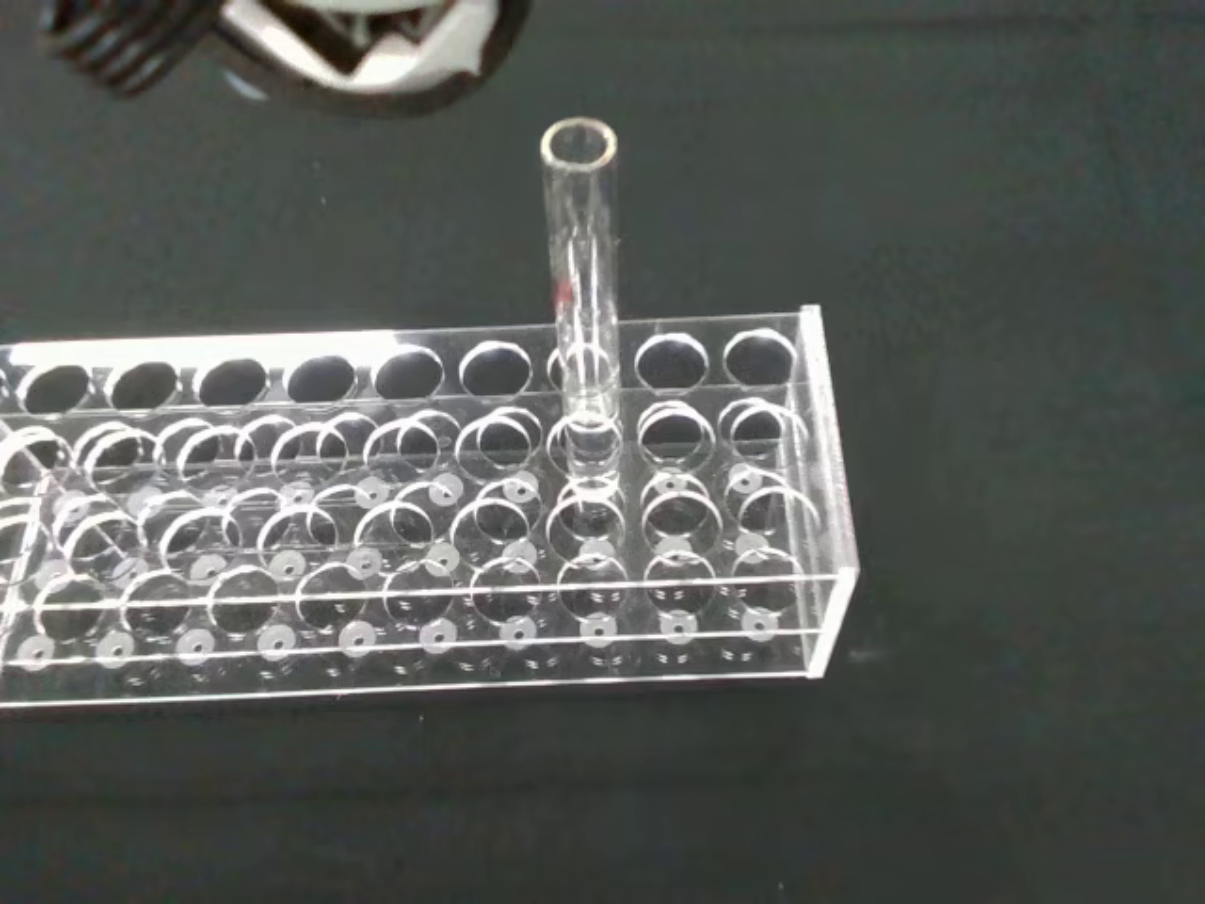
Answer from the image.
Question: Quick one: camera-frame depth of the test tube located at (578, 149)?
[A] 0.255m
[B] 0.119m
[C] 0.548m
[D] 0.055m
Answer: A

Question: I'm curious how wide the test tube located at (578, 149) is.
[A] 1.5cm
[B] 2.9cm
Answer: A

